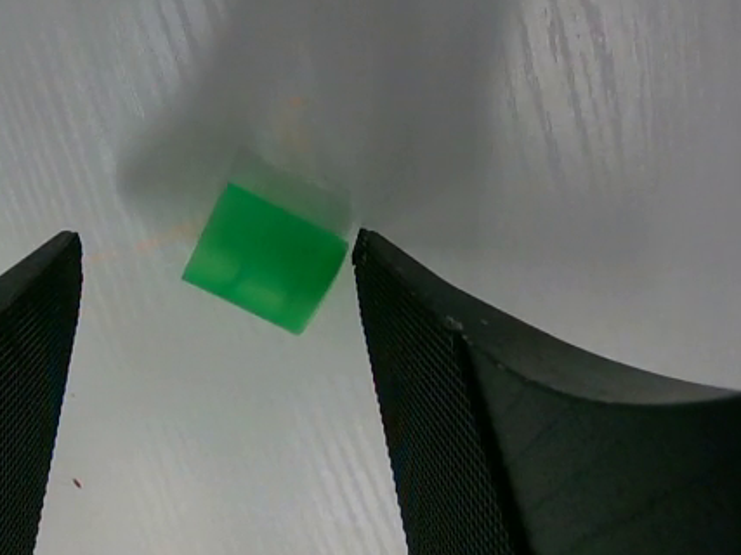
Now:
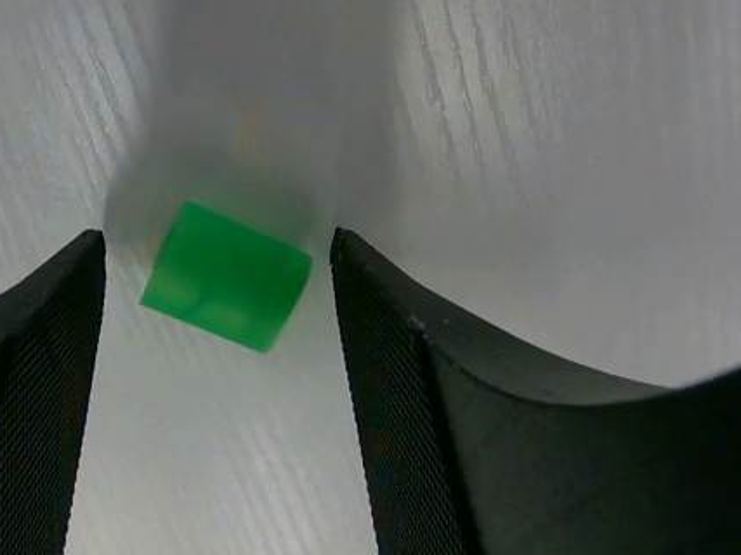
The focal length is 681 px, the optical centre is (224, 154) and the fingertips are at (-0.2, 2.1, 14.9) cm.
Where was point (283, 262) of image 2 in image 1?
[319, 247]
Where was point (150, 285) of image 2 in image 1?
[192, 259]
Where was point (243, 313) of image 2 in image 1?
[278, 293]
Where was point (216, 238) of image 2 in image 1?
[253, 219]
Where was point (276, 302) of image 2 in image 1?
[310, 286]
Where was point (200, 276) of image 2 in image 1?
[238, 254]
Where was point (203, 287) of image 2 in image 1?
[241, 265]
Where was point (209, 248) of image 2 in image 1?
[247, 229]
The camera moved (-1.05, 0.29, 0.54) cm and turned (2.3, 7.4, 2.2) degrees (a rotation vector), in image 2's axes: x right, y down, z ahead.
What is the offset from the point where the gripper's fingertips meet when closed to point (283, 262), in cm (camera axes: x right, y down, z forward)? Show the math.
In image 1: (319, 247)
Lens distortion: small
With the camera's turn undone = (319, 247) rotated by (-2.3, -7.4, -2.2) degrees = (235, 272)
Shift in x = 235 − 283 = -48 px
Pixels from centre = 235 − 224 = 11 px
Depth = (focal length × move right − pixels from centre × move ahead) / shift = (681 × (-1.05) − 11 × 0.54) / (-48) = (-715.05 − 5.94) / (-48) = -720.99 / (-48) = 15.0 cm
Right of the camera = (x − centre x) × depth / focal length = (283 − 224) × 15.0 / 681 = 1.3 cm
Down from the camera = (y − centre y) × depth / focal length = (262 − 154) × 15.0 / 681 = 2.4 cm
Offset = (right, down, depth) − fingertips = (1.3, 2.4, 15.0) − (-0.2, 2.1, 14.9) = (1.5, 0.3, 0.1) cm
Between the fingers? yes
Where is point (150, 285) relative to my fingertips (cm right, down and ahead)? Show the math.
In image 1: (192, 259)
Lens distortion: small
With the camera's turn undone = (192, 259) rotated by (-2.3, -7.4, -2.2) degrees = (107, 292)
Shift in x = 107 − 150 = -43 px
Pixels from centre = 107 − 224 = -117 px
Depth = (focal length × move right − pixels from centre × move ahead) / shift = (681 × (-1.05) − (-117) × 0.54) / (-43) = (-715.05 − (-63.18)) / (-43) = -651.87 / (-43) = 15.2 cm
Right of the camera = (x − centre x) × depth / focal length = (150 − 224) × 15.2 / 681 = -1.7 cm
Down from the camera = (y − centre y) × depth / focal length = (285 − 154) × 15.2 / 681 = 2.9 cm
Offset = (right, down, depth) − fingertips = (-1.7, 2.9, 15.2) − (-0.2, 2.1, 14.9) = (-1.5, 0.8, 0.3) cm
Between the fingers? yes
